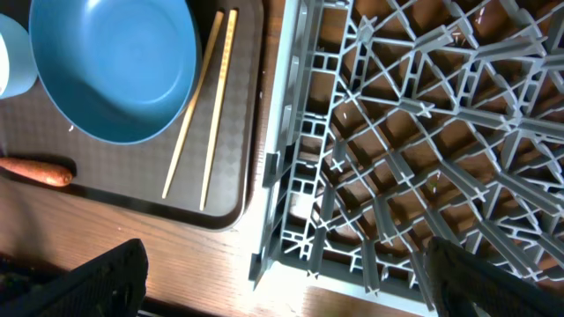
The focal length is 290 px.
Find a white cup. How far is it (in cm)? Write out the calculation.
Position in the image: (18, 70)
Opposite edges: (18, 24), (18, 93)
Apparent span = 93 - 24 = 69 px
Actual span ≈ 8.5 cm
Depth = focal length * actual span / apparent span = 290 * 8.5 / 69 = 35.7 cm
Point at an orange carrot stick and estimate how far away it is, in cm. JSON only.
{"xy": [51, 174], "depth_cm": 38.8}
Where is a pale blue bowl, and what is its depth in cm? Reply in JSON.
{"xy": [116, 47], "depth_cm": 34.2}
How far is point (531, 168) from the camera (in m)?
0.270
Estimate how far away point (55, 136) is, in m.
0.398
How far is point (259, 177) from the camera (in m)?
0.349
